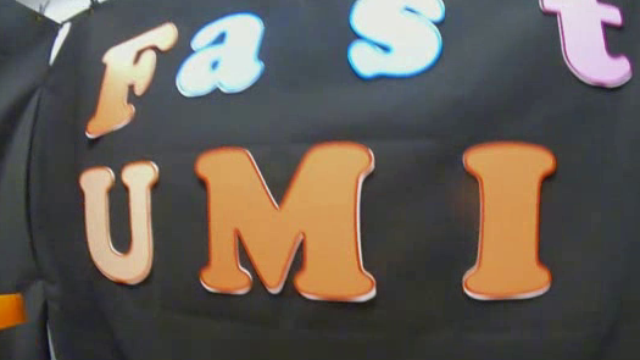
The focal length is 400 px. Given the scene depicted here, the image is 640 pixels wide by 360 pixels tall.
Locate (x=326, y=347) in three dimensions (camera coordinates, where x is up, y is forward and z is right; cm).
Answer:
(-34.4, 65.3, -0.3)

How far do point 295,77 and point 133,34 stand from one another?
62.1cm

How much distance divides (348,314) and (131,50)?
37.71 inches

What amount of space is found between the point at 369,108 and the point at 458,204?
249mm

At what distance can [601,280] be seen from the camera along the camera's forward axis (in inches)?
20.33

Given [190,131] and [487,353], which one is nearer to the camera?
[487,353]

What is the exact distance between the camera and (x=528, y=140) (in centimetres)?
59.4

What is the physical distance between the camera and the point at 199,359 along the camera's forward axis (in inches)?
28.84

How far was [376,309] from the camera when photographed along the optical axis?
2.080 ft

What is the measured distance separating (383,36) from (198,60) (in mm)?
430

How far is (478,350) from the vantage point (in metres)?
0.570

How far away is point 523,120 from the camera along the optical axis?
0.603 metres

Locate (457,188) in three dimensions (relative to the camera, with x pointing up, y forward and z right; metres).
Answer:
(-0.014, 0.620, 0.230)

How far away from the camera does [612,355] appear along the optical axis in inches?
18.80

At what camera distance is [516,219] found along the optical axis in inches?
22.88

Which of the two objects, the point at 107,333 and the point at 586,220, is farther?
the point at 107,333

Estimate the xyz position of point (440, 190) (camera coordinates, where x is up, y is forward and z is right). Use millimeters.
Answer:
(-20, 629, 203)

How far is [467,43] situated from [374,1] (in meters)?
0.216

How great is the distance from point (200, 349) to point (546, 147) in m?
0.825

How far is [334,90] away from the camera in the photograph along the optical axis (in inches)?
27.87
